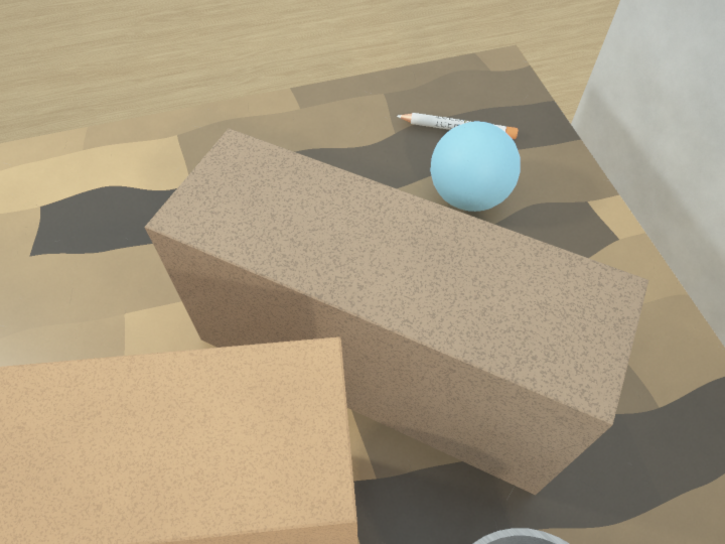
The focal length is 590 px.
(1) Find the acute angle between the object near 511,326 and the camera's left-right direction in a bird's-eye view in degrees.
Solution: Approximately 25 degrees
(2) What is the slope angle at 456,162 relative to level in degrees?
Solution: Approximately 49 degrees
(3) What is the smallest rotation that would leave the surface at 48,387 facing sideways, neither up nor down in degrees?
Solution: Approximately 90 degrees
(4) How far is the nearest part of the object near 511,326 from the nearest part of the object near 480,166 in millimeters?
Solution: Approximately 90 mm
